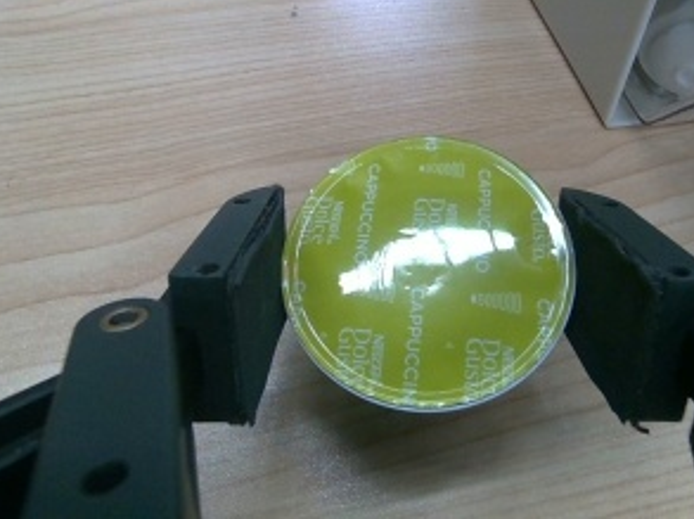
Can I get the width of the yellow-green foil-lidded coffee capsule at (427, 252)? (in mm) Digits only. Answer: 48
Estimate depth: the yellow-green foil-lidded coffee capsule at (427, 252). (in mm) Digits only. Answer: 86
